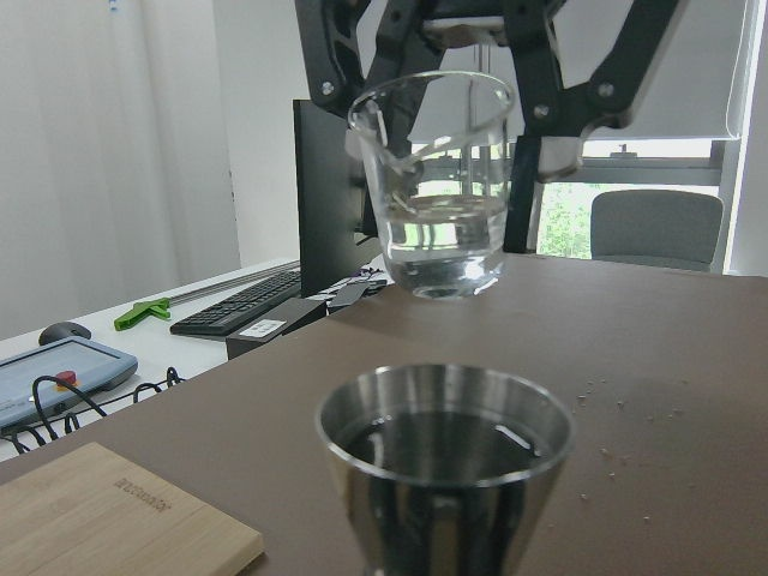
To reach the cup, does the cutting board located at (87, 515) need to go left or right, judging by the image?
Right.
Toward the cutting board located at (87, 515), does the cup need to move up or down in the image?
Down.
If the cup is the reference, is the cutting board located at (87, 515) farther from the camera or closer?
Farther.
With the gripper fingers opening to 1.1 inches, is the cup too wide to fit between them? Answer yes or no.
Yes.
